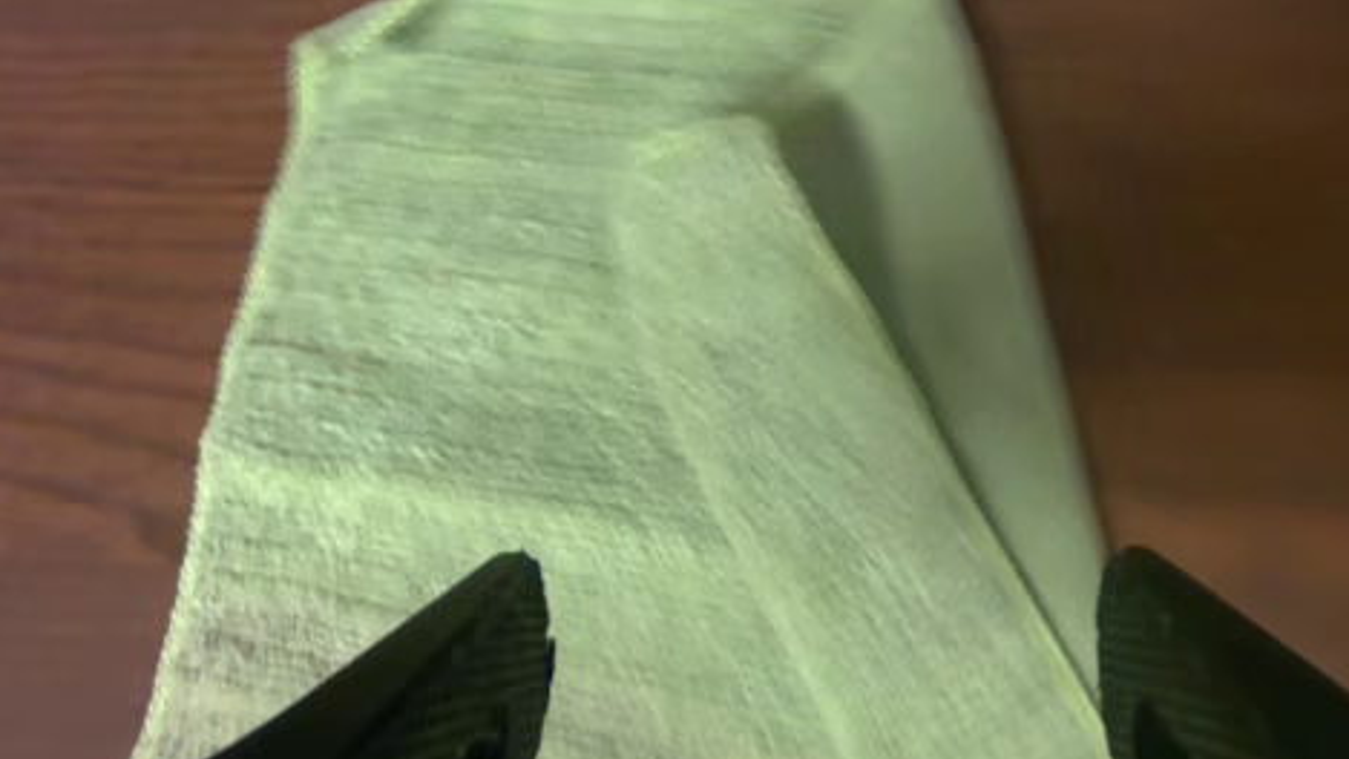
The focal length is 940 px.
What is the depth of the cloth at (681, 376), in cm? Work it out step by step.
True size: about 18.9 cm
Edges: (223, 372), (1057, 380)
Size in the image = sqrt((1057 - 223)^2 + (380 - 372)^2) = 834 px
Depth = focal length * true size / size in the image = 940 * 18.9 / 834 = 21.3 cm
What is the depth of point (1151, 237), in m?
0.188
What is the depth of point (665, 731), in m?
0.186
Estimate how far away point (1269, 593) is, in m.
0.173
